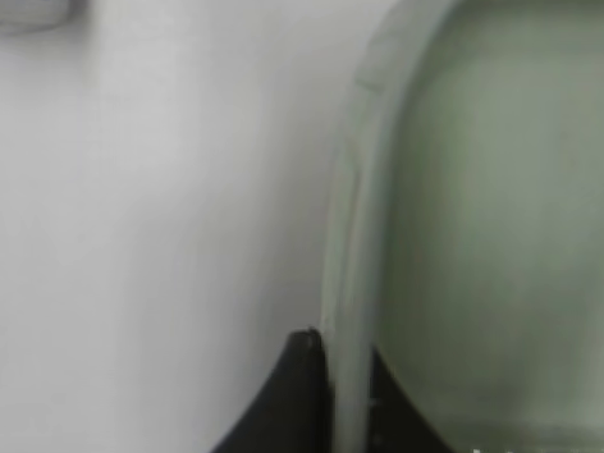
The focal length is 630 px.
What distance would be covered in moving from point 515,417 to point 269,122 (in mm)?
127

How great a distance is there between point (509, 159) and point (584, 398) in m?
0.09

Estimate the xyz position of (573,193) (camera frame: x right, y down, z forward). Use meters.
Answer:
(0.081, -0.010, 0.186)

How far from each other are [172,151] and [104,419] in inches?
4.13

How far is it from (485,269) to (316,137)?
0.243 feet

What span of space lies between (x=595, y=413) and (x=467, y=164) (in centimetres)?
9.6

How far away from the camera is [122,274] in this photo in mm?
227

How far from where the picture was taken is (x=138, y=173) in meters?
0.22

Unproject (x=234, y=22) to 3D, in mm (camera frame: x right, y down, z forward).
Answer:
(-22, -68, 209)

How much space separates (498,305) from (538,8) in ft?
0.28

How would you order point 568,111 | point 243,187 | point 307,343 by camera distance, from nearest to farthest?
point 307,343, point 568,111, point 243,187

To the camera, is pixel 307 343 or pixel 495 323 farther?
pixel 495 323

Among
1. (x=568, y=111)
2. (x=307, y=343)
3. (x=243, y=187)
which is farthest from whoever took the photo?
(x=243, y=187)

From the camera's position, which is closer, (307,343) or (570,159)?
(307,343)

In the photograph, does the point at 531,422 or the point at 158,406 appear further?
the point at 158,406

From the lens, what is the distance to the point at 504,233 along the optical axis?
7.34 inches

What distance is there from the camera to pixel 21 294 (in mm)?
226

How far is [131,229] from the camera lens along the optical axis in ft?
0.73

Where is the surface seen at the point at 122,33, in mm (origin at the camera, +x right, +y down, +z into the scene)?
(-59, -63, 207)

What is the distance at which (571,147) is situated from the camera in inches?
7.16

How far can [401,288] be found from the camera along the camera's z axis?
0.19 metres

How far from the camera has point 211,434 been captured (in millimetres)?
246

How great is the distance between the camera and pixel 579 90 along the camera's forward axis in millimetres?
178
